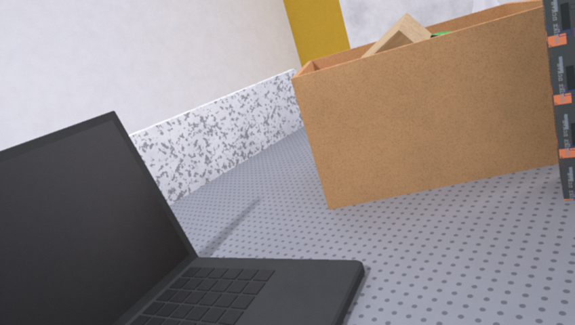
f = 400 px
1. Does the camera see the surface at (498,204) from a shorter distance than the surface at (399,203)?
yes
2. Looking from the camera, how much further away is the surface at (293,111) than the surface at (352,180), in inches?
About 19.3in.
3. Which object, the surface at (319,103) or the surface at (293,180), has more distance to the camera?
Looks like the surface at (293,180).
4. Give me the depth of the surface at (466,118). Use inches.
Estimated at 17.3in.
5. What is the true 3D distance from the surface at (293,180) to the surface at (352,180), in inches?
I get 6.9in.
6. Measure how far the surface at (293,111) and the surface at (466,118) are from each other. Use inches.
Estimated: 22.4in.
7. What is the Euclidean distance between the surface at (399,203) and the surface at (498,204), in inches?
Close to 4.1in.
